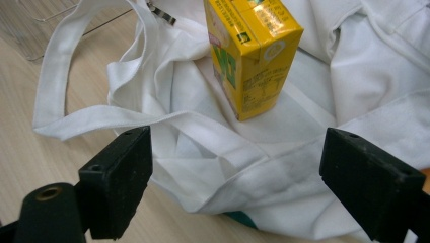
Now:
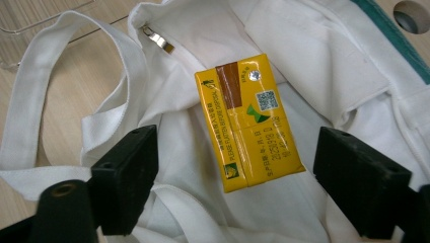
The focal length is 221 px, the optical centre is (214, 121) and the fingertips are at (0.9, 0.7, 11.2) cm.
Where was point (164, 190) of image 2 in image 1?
[186, 121]
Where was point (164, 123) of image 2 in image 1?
[177, 72]
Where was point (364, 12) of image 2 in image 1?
out of view
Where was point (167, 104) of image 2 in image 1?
[178, 54]
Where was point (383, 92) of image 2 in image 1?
[359, 10]
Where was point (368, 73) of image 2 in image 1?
out of view
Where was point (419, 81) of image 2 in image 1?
out of view
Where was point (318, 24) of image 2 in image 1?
out of view
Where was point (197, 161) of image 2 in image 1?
[211, 97]
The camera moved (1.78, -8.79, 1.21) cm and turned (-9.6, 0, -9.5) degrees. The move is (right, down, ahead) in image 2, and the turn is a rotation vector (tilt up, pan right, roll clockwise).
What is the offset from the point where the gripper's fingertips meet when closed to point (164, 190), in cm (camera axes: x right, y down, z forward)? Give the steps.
In image 1: (186, 121)
Lens distortion: small
Without the rotation = (186, 121) rotated by (9.6, 0, 9.5) degrees = (189, 79)
Parallax in y = 79 - 190 = -111 px
Pixels from centre = 79 - 121 = -42 px
Depth = (focal length * move down - pixels from centre * move ahead) / parallax = (221 * (-8.79) - (-42) * 1.21) / (-111) = (-1942.59 - (-50.82)) / (-111) = -1891.77 / (-111) = 17.0 cm
Right of the camera = (x - centre x) * depth / focal length = (164 - 214) * 17.0 / 221 = -3.8 cm
Down from the camera = (y - centre y) * depth / focal length = (190 - 121) * 17.0 / 221 = 5.3 cm
From the fingertips = (right, down, depth) - fingertips = (-3.8, 5.3, 17.0) - (0.9, 0.7, 11.2) = (-4.7, 4.6, 5.8) cm
Between the fingers? no
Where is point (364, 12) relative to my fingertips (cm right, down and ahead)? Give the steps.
In image 1: out of view, so can't triangulate
Depth ~ 18.2 cm
Right of the camera ~ 12.5 cm
Down from the camera ~ -9.1 cm
From the fingertips = (right, down, depth) - fingertips = (12.5, -9.1, 18.2) - (0.9, 0.7, 11.2) = (11.6, -9.8, 7.0) cm
Between the fingers? no
